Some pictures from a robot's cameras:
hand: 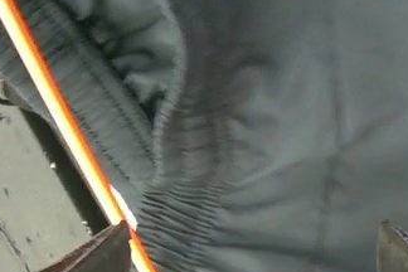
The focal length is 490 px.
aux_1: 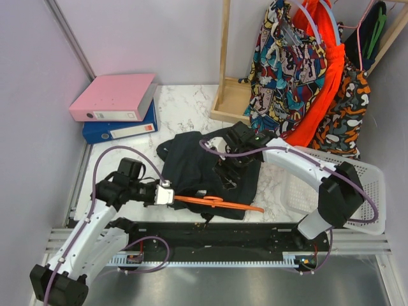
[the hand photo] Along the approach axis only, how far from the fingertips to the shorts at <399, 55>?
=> Approx. 9.3 cm.
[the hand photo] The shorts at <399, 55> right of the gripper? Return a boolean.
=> True
